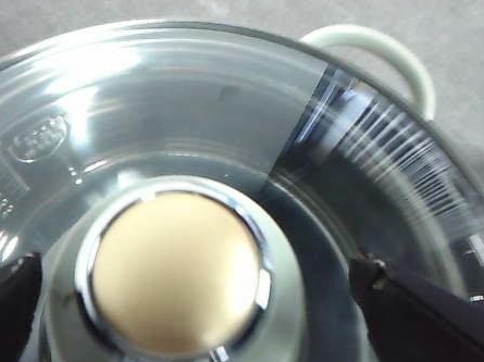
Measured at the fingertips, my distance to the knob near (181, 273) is 0.5 in.
